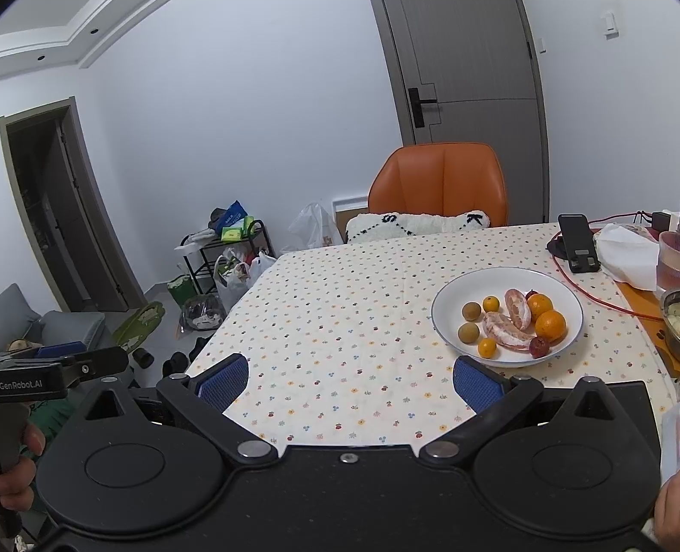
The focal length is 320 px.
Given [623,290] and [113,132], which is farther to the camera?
[113,132]

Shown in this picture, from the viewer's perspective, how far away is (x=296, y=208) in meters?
2.075

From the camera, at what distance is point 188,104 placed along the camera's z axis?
181.9 centimetres

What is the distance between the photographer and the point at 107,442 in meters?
0.047

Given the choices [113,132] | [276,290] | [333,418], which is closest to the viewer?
[333,418]

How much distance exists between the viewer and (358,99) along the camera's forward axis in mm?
1652

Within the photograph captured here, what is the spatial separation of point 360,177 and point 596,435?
6.420 feet

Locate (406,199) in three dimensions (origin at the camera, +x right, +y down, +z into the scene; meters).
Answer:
(0.223, -0.260, 1.044)

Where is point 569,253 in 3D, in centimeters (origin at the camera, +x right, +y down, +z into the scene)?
(40.5, -4.1, 46.0)

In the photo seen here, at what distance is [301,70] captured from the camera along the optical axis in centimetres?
161.7

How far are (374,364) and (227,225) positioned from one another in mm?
1890

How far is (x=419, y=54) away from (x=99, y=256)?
2989 mm

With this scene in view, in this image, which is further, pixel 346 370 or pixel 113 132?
pixel 113 132

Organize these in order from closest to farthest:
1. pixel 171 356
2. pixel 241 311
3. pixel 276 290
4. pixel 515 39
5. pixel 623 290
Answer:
pixel 623 290 < pixel 241 311 < pixel 276 290 < pixel 515 39 < pixel 171 356

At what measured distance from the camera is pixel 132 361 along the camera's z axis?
184.7 centimetres

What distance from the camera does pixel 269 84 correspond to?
1.689 metres

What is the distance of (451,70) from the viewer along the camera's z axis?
56.89 inches

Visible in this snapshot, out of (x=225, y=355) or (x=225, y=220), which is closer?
(x=225, y=355)

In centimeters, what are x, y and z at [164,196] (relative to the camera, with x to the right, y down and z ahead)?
(-139.8, -63.7, 221.6)

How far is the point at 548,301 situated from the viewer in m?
0.360

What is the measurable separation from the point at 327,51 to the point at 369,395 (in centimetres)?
186.8

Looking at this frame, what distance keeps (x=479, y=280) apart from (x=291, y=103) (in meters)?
1.735

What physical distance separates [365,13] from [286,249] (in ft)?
5.158
